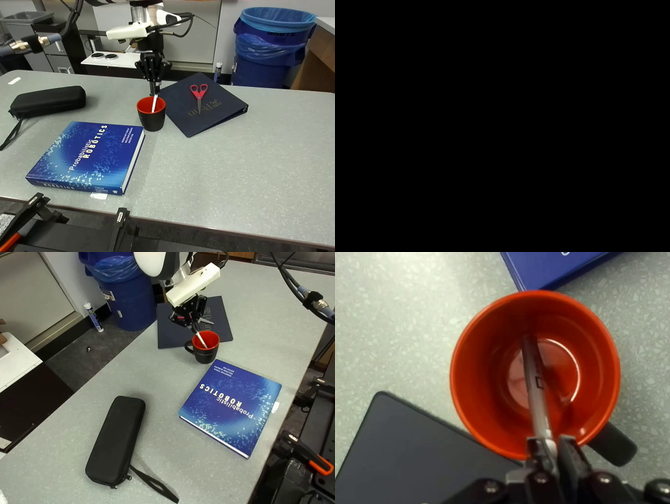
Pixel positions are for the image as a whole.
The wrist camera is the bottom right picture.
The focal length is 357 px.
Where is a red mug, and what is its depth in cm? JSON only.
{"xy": [476, 402], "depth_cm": 21.6}
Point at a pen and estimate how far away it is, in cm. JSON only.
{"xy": [534, 382], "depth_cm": 20.2}
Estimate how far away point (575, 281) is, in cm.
25.5
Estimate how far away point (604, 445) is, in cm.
19.3
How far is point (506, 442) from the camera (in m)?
0.20
